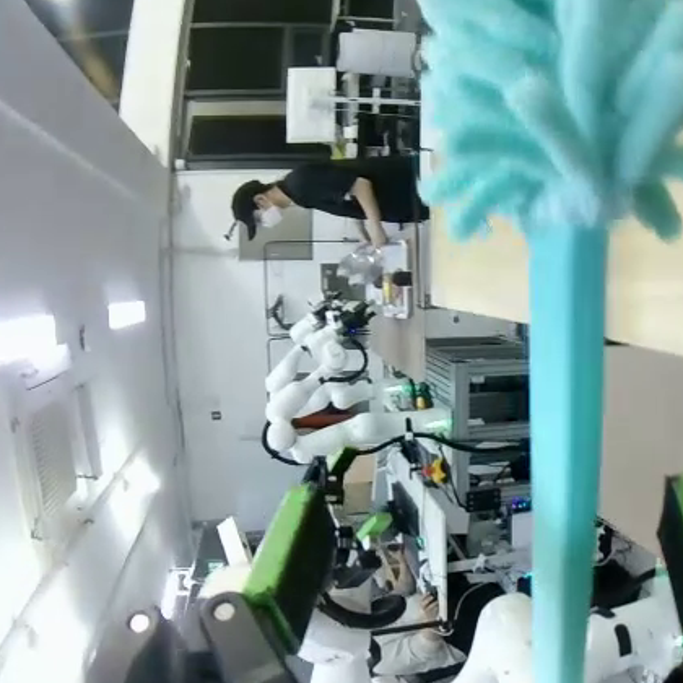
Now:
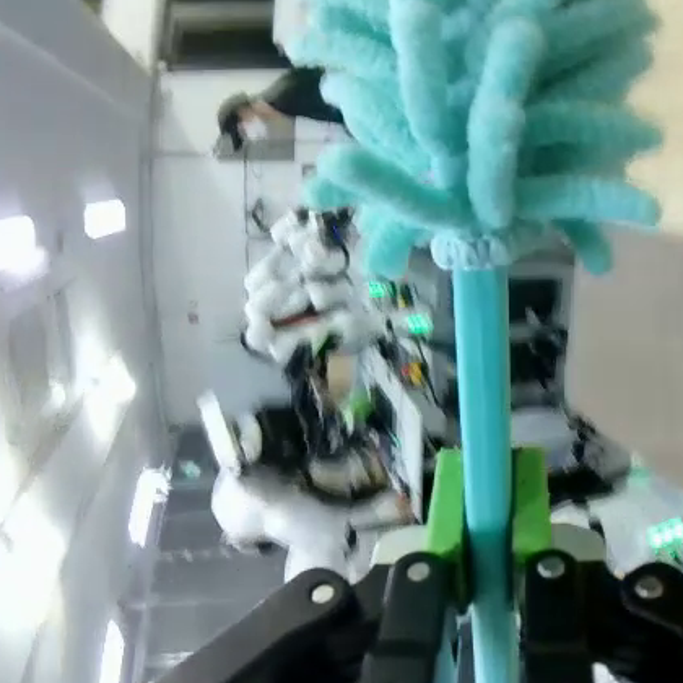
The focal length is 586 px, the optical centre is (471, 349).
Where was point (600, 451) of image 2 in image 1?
[627, 546]
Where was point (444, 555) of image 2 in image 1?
on the gripper
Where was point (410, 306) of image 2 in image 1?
[430, 406]
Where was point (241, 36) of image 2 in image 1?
[256, 136]
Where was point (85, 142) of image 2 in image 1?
[105, 238]
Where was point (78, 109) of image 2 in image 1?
[98, 206]
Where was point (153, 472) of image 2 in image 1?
[177, 568]
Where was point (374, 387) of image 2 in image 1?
[396, 486]
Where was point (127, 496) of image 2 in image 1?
[150, 594]
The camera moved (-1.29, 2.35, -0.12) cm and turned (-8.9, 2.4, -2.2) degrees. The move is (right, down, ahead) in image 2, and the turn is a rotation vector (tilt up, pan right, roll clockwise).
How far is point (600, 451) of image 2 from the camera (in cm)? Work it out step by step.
Match in image 1: (627, 546)
Lens distortion: too large to triangulate
Depth by eye ~ 256.4 cm
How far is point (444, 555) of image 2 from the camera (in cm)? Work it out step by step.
Match in image 1: it moves with the camera, so can't triangulate
Depth by eye ~ 10.8 cm
